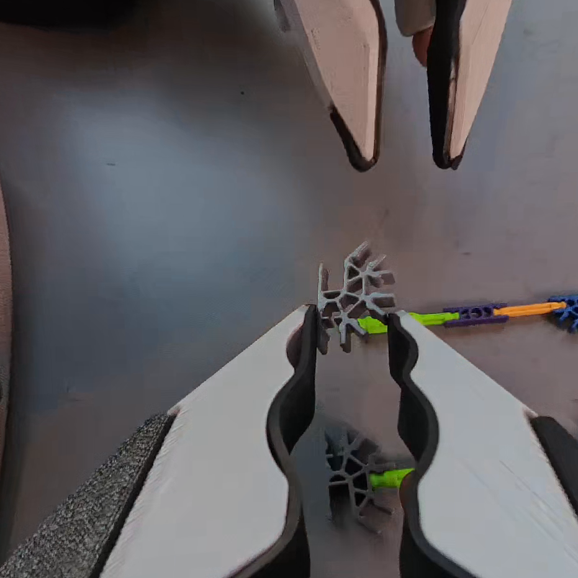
| camera range to the point at column 484, row 265 (centimeters) | 18.2 |
| the point at column 193, row 397/the point at column 417, row 158 closer to camera | point at column 193, row 397 |
| the point at column 113, row 528 camera depth (centimeters) | 7.3 |
| the point at column 415, row 214 depth from viewpoint (centimeters) | 19.8 |
